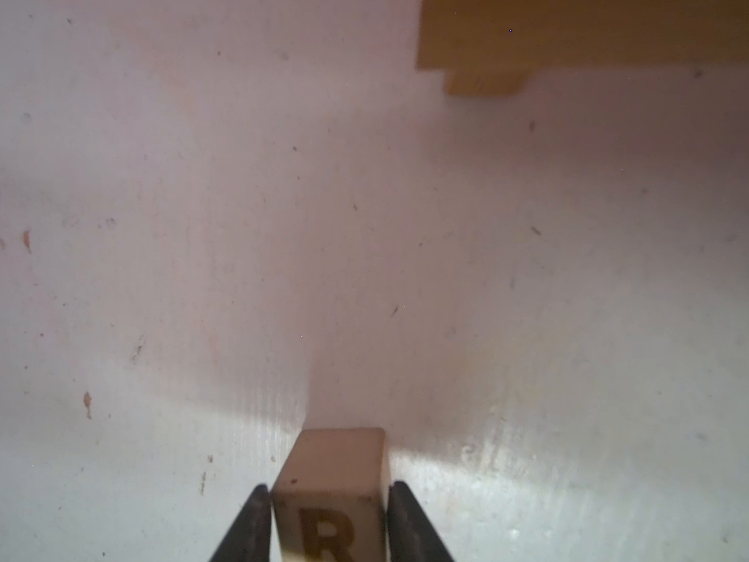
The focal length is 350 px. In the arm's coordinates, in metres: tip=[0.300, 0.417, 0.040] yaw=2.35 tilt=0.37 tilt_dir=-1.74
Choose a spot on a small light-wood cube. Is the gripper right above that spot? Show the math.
Small light-wood cube: pixel (331, 487)
Going straight down, the gripper lands at: (337, 502)
Offset right in the image ≈ 0.000 m
Offset up in the image ≈ 0.011 m
Image right, in the arm's axes = (cos(yaw), sin(yaw)) = (cos(2.35), sin(2.35)) = (-0.703, 0.711)
Image up, in the arm's axes = (-sin(yaw), cos(yaw)) = (-0.711, -0.703)
Move = offset right × image right + offset up × image up = 0.000 × (-0.703, 0.711) + 0.011 × (-0.711, -0.703) = (-0.008, -0.008) m
Goal = tip + move = (0.300, 0.417) + (-0.008, -0.008) = (0.292, 0.409) m
Distance to move = √((-0.008)² + (-0.008)²) = 0.011 m
Lined up (within 0.02 m)? 0.011 < 0.02, so yes
